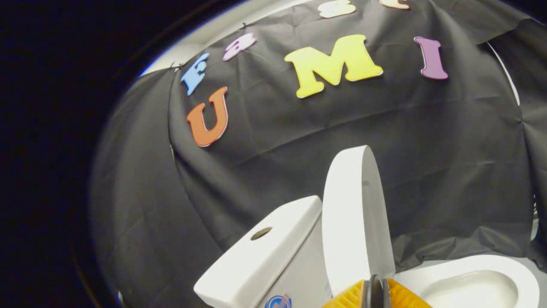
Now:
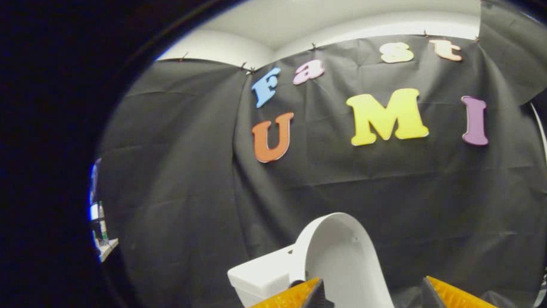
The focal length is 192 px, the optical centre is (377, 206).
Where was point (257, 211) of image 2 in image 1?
[218, 198]
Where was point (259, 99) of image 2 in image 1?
[189, 87]
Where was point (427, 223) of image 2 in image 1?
[398, 164]
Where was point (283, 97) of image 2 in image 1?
[214, 76]
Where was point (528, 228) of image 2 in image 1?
[507, 158]
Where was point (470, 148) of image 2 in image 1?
[430, 83]
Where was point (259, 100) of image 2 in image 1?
[189, 88]
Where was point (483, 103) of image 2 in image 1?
[437, 43]
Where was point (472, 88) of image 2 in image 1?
[424, 30]
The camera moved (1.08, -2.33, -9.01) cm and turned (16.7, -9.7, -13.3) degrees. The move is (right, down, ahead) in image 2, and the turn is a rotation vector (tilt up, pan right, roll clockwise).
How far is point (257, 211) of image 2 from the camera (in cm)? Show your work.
Match in image 1: (218, 198)
Lens distortion: too large to triangulate
Depth by eye ≈ 102.8 cm
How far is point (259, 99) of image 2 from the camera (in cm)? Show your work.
Match in image 1: (189, 87)
Lens distortion: too large to triangulate
Depth by eye ≈ 91.4 cm
